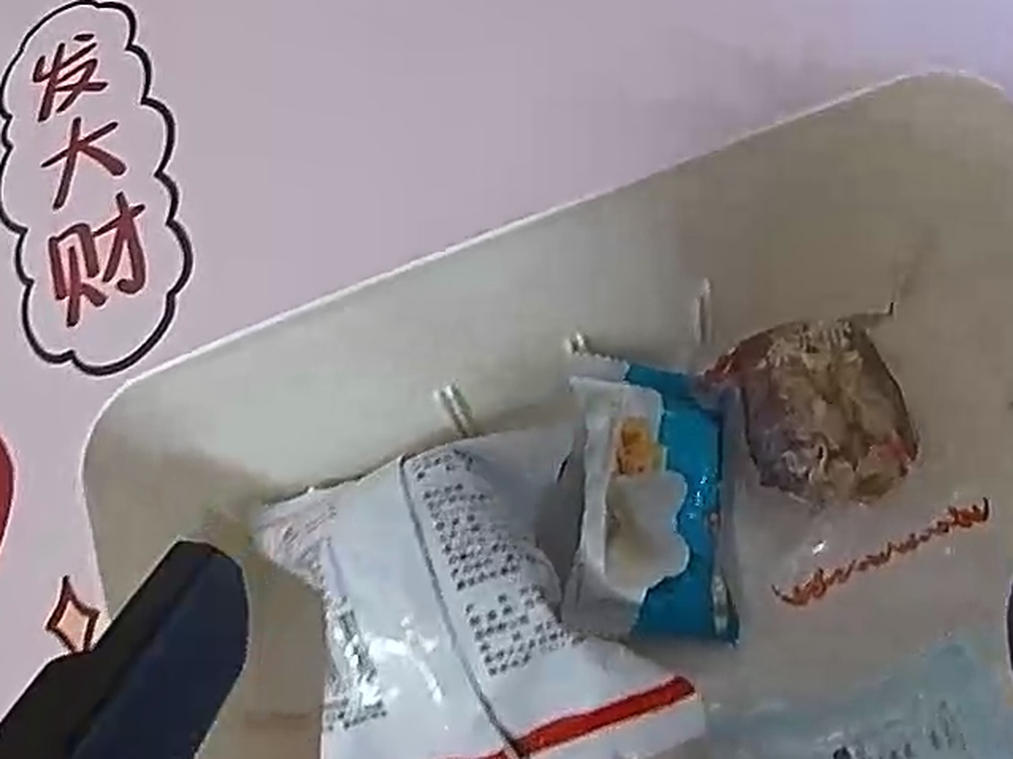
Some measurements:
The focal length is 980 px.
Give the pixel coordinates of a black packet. No black packet in this image.
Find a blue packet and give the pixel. 657,514
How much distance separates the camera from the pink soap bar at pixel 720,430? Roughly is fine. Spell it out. No pink soap bar in this image.
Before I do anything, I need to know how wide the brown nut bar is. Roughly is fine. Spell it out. Forty-four millimetres.
